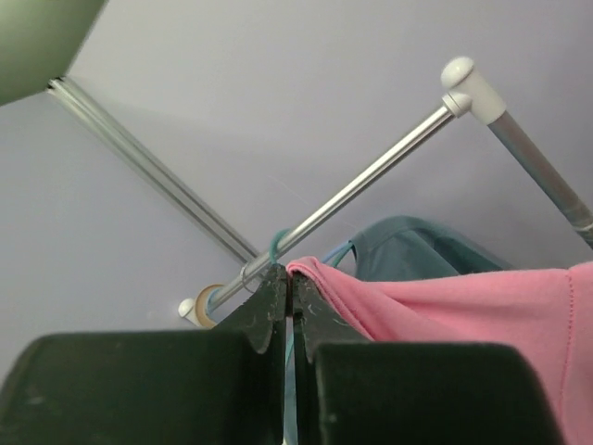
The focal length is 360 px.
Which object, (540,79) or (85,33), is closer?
(540,79)

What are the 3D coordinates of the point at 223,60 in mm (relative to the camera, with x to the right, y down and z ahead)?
(-110, -244, 531)

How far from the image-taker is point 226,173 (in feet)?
2.08

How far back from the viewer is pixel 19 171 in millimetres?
491

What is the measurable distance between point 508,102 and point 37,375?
0.58 metres

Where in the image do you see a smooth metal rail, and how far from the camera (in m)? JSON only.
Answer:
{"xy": [371, 177], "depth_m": 0.379}

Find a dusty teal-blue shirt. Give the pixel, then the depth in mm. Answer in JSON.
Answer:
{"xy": [408, 245], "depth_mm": 549}

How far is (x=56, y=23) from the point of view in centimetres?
51.5

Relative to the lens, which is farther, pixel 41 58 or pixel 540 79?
pixel 41 58

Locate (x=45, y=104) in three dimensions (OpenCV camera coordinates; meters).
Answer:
(-0.401, -0.194, 0.568)

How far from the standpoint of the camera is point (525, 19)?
439 millimetres

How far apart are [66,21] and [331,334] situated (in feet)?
2.12

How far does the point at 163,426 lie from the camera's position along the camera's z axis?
0.03m

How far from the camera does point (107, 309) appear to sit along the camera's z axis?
48.7 cm

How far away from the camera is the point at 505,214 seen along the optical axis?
0.58 m

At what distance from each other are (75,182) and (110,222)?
3.09 inches

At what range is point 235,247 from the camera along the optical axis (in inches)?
27.15

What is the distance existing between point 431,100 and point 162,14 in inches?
15.85
